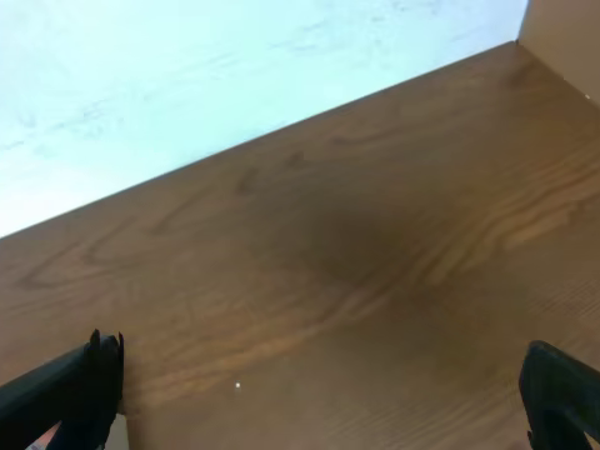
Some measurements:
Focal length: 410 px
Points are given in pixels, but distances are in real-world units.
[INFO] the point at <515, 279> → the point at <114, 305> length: 51.1 cm
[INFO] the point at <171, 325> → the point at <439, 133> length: 47.6 cm
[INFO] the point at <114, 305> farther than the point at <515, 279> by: 7.7 cm
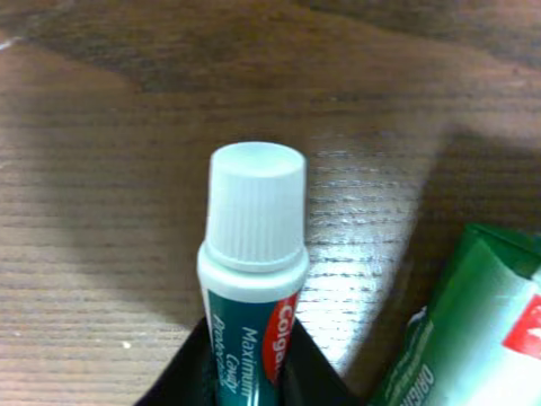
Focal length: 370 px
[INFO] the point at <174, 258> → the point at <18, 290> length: 4.3 cm
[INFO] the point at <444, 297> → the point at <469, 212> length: 2.0 cm
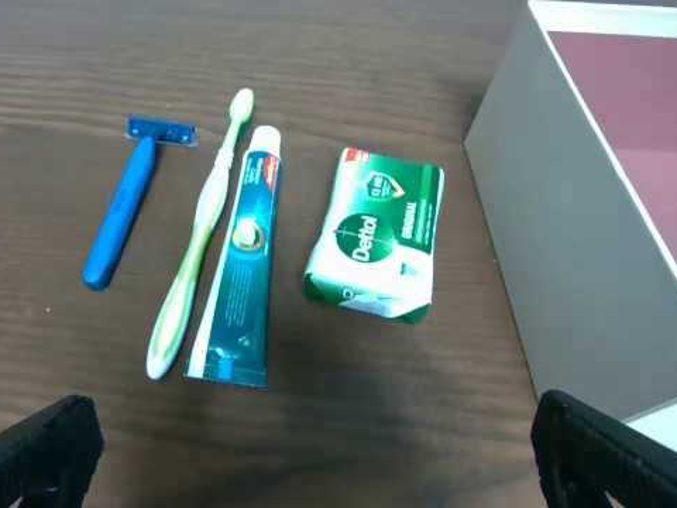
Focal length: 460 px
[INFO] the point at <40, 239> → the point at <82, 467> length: 18.0 cm
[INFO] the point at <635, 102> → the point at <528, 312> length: 15.8 cm
